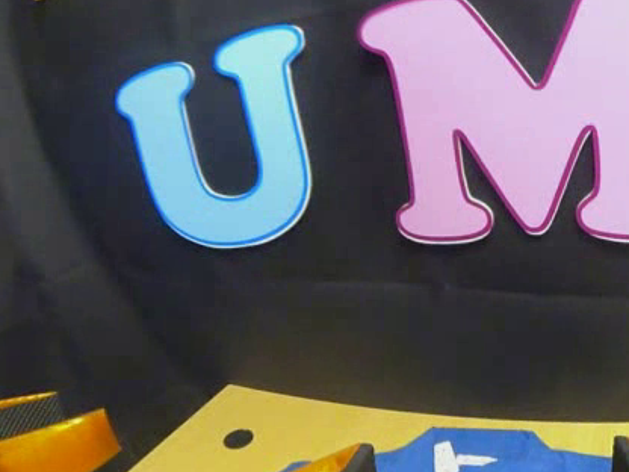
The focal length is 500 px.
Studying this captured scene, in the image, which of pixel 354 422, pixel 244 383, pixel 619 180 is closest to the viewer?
pixel 619 180

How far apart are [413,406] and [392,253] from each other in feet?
1.001

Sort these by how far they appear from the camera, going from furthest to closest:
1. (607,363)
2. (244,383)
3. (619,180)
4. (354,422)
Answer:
(244,383)
(354,422)
(607,363)
(619,180)

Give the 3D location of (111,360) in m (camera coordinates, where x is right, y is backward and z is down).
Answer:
(-0.472, -0.978, 0.289)

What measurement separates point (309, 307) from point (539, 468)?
0.412 m

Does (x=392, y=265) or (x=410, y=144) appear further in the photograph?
(x=392, y=265)

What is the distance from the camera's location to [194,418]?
0.859 metres

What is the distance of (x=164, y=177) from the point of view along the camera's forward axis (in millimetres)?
727

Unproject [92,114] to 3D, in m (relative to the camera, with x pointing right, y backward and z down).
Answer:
(-0.404, -0.760, -0.232)

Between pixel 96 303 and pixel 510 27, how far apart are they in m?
0.932

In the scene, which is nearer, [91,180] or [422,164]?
[422,164]

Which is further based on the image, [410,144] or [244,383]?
[244,383]

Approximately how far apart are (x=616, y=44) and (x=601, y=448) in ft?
1.859

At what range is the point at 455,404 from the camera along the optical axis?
0.667 meters

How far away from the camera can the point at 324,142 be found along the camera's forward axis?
0.589 metres

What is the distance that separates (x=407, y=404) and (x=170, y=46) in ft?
2.344

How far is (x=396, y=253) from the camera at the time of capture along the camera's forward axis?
23.59 inches

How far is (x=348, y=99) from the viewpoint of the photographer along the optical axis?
1.802 feet

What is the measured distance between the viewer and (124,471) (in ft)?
2.791

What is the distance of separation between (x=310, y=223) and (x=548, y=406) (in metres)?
0.440

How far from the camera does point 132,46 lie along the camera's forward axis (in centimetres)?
67.4

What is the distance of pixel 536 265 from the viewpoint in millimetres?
507

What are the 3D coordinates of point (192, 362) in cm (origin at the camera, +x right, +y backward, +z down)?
(-26.1, -93.5, 27.6)
